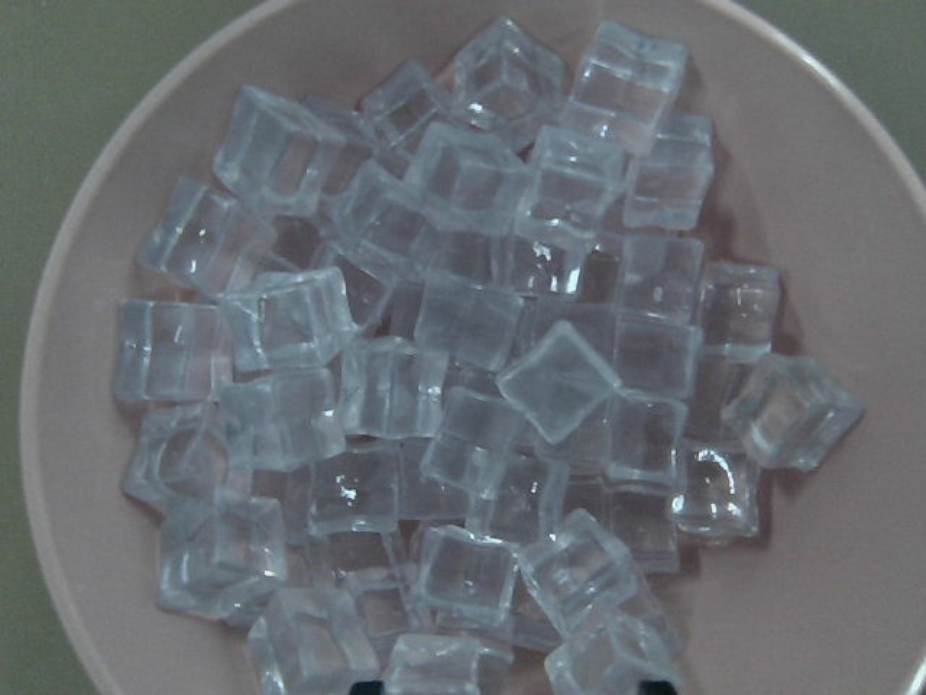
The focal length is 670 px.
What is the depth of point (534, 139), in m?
0.172
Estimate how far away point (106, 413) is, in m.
0.149
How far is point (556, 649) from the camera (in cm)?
17.5
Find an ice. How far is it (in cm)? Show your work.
Pixel: (792, 411)
Edges: (751, 456), (825, 369)
Size in pixels = √((825 − 751)² + (456 − 369)²) = 114 px
Actual size ≈ 2.9 cm
Distance = focal length × actual size / size in pixels = 670 × 2.9 / 114 = 17.0 cm
